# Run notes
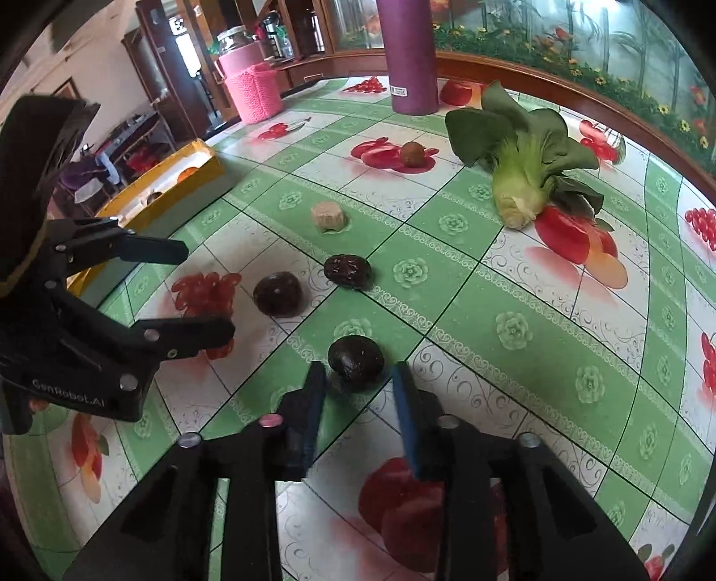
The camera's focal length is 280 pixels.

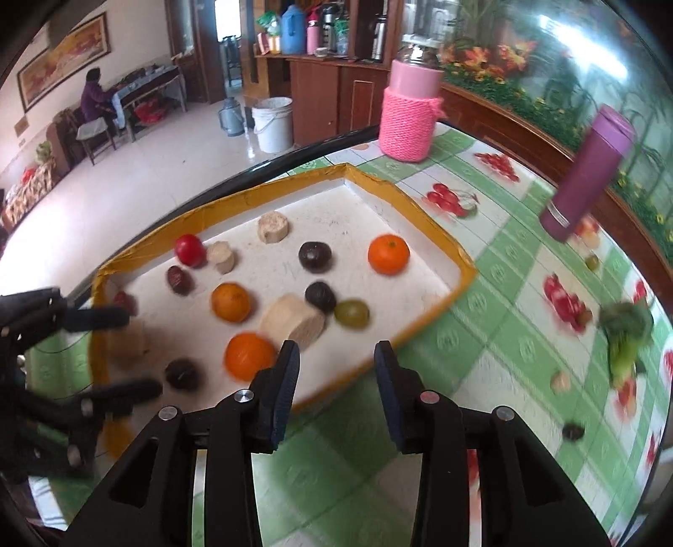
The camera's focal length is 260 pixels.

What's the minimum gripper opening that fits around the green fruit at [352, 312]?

3cm

